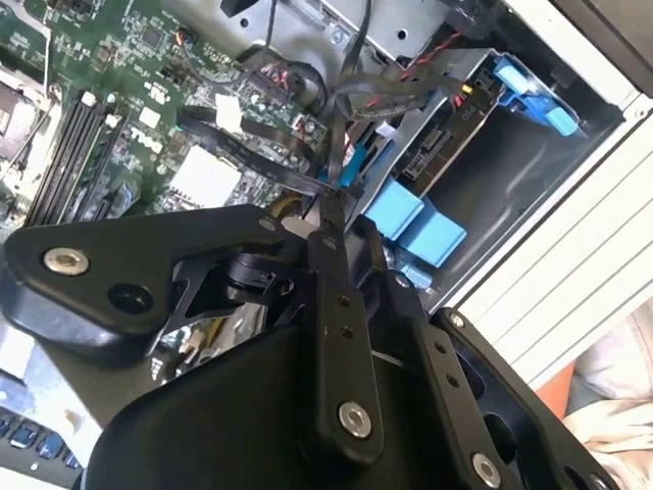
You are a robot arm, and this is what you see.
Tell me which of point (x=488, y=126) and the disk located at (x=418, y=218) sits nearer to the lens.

disk located at (x=418, y=218)

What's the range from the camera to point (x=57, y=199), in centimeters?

32.7

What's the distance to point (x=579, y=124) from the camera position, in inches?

7.6

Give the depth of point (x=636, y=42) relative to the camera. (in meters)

0.163

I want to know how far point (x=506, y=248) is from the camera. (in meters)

0.208

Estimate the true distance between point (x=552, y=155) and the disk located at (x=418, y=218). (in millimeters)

79

